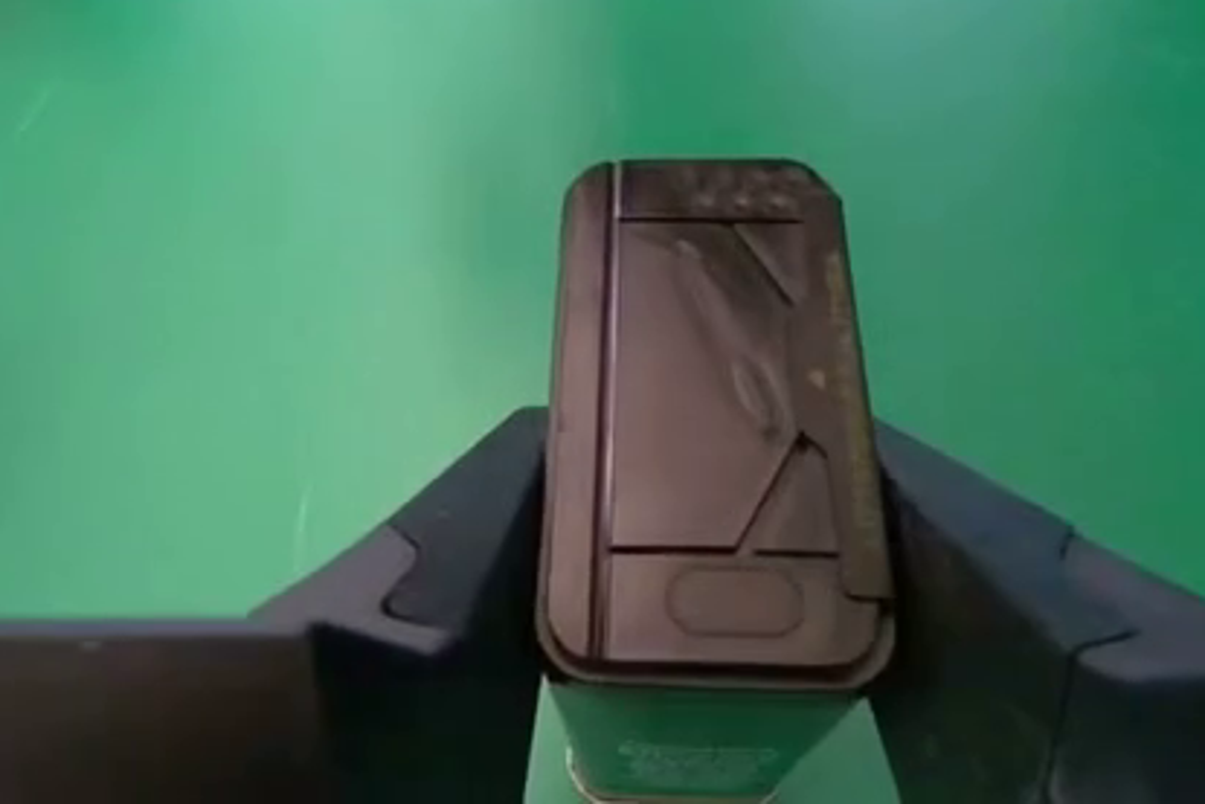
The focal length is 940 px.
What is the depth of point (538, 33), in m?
0.256
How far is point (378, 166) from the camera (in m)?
0.232
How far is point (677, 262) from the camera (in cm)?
9.7
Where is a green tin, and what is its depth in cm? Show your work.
Pixel: (718, 587)
Edge pixels: (547, 481), (878, 481)
Span in the image = 878 - 547 = 331 px
Physical span: about 2.9 cm
Distance = focal length * physical span / span in the image = 940 * 2.9 / 331 = 8.2 cm
